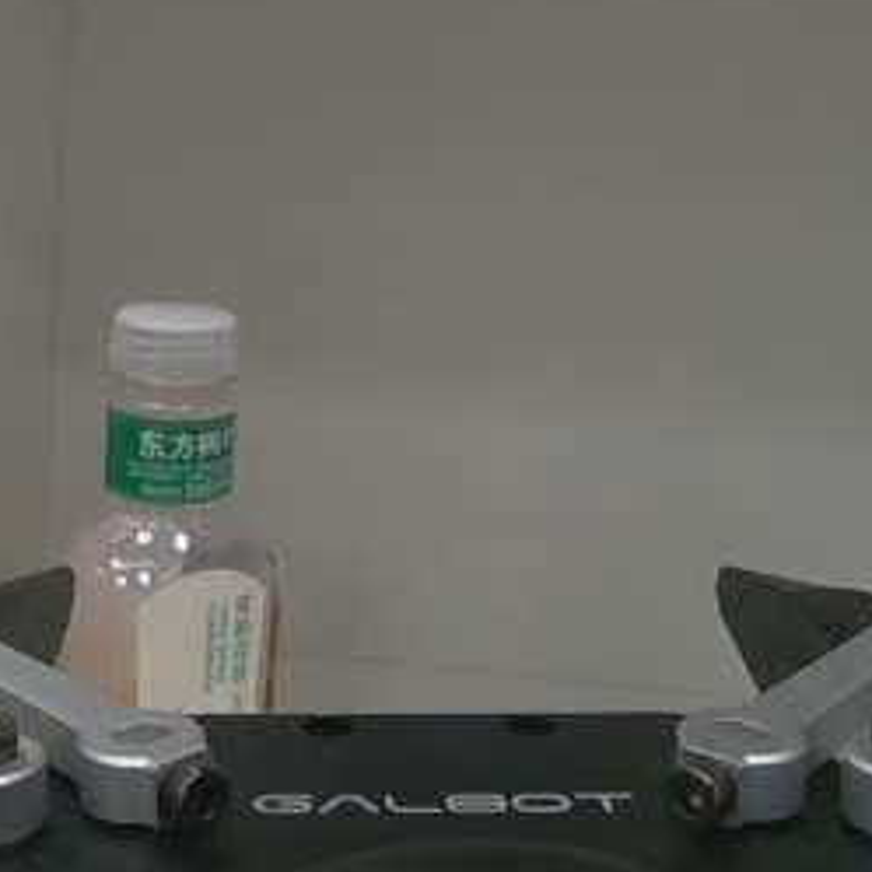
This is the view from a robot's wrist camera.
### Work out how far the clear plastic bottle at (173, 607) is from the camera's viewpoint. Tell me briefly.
The camera sees the clear plastic bottle at (173, 607) at a depth of 0.417 metres.

